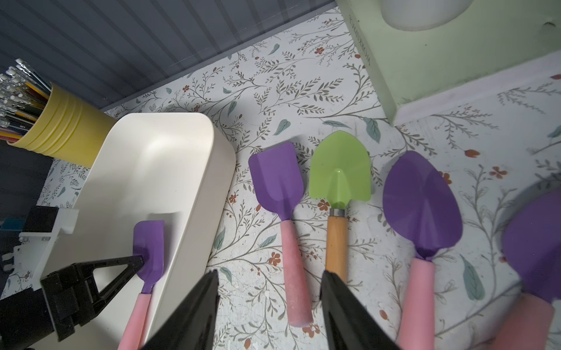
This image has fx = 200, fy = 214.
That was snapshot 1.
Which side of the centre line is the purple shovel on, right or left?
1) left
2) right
2) right
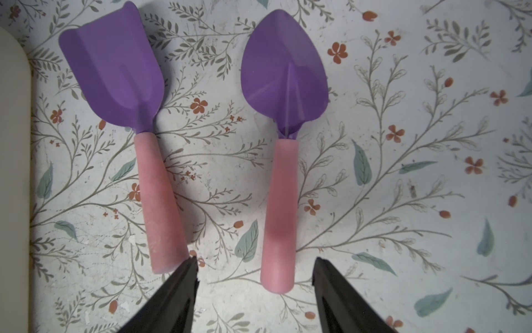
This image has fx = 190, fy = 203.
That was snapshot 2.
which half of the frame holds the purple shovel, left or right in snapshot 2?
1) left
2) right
1) left
